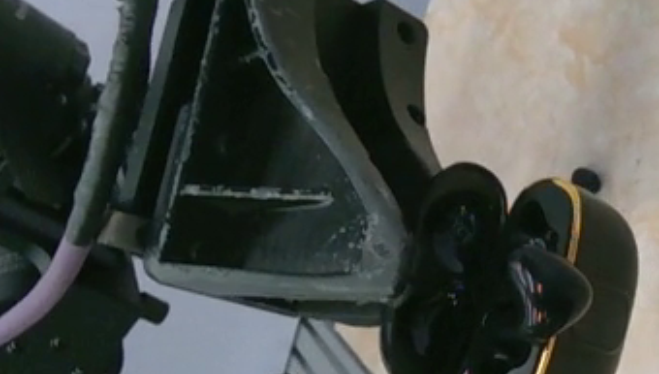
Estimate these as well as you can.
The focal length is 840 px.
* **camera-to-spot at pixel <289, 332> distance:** 30.5 inches
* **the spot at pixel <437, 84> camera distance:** 24.5 inches
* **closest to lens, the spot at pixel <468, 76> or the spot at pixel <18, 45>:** the spot at pixel <18, 45>
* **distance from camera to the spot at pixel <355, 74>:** 10.4 inches
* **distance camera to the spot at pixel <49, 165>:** 12.0 inches
